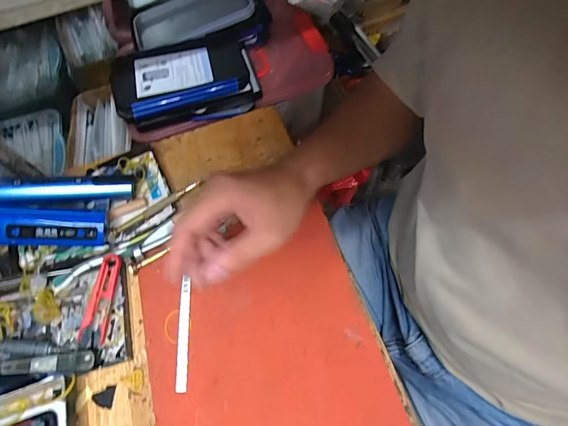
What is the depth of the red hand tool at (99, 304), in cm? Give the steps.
Opposite edges: (110, 253), (91, 333)
Actual span parallel to the image plane ≈ 8.1 cm
Span in the image = sqrt((110 - 91)^2 + (333 - 253)^2) = 82 px
Focal length ≈ 360 px
Distance = focal length * actual span / span in the image = 360 * 8.1 / 82 = 35.6 cm
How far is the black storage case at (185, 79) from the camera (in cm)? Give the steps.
Opposite edges: (113, 97), (251, 64)
Actual span parallel to the image plane ≈ 19.5 cm
Span in the image = sqrt((251 - 113)^2 + (97 - 64)^2) = 142 px
Distance = focal length * actual span / span in the image = 360 * 19.5 / 142 = 49.4 cm
